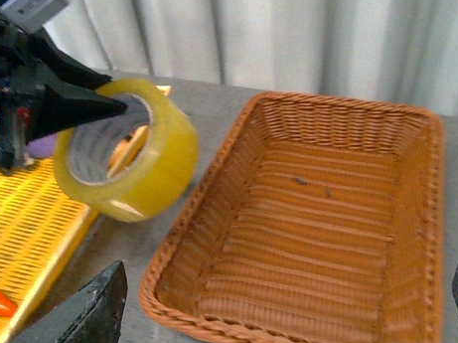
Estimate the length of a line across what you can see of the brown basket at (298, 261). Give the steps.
True span ≈ 24.4 cm
Edge pixels: (194, 191), (442, 264)
Span in the image = √((442 - 194)² + (264 - 191)²) = 259 px
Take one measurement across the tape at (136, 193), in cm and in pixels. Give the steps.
True span ≈ 10.1 cm
Edge pixels: (86, 203), (172, 103)
Span in the image = √((172 - 86)² + (203 - 103)²) = 132 px
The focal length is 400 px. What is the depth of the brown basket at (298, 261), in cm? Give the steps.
Depth = focal length × true span / span in the image = 400 × 24.4 / 259 = 37.7 cm
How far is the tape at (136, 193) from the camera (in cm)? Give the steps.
Depth = focal length × true span / span in the image = 400 × 10.1 / 132 = 30.6 cm
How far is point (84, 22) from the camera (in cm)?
69.3
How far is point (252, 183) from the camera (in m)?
0.499
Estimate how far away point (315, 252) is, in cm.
41.6
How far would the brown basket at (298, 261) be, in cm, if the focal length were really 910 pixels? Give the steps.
Depth = focal length × true span / span in the image = 910 × 24.4 / 259 = 85.7 cm
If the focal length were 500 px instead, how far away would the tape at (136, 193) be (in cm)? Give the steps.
Depth = focal length × true span / span in the image = 500 × 10.1 / 132 = 38.3 cm
